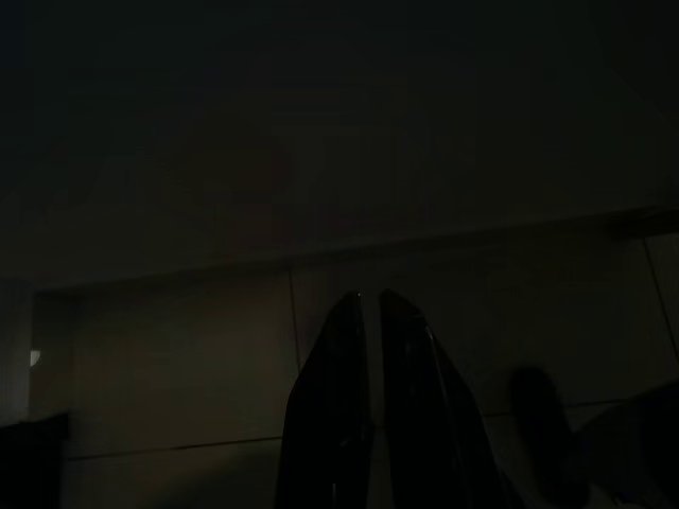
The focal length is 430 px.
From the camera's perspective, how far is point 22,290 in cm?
62.9

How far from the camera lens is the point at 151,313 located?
0.752m

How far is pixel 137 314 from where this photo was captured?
0.753 m

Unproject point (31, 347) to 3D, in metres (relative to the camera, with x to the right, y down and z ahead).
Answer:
(-0.466, 0.138, 0.631)

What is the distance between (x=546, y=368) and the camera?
2.054 feet

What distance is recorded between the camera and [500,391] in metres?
0.622

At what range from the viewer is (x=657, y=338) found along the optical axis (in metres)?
0.627

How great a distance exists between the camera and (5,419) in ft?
1.931

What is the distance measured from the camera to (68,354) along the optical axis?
714mm

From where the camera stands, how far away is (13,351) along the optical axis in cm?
60.4
